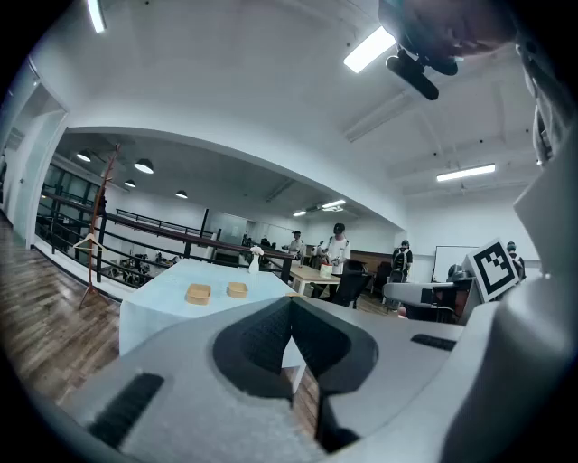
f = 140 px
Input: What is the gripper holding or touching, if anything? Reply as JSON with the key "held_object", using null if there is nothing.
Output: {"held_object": null}
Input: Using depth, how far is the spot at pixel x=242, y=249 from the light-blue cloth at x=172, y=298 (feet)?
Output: 3.5
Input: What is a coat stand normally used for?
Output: It is used for hanging coats, hats and other clothing.
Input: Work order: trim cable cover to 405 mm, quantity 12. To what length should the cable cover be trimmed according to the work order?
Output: The cable cover should be trimmed to 405 mm.
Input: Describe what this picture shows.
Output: A fisheye view over a gripper shows a large indoor room with a cloth-covered table holding two small tan items, a railing, a coat stand, and several people in the background.
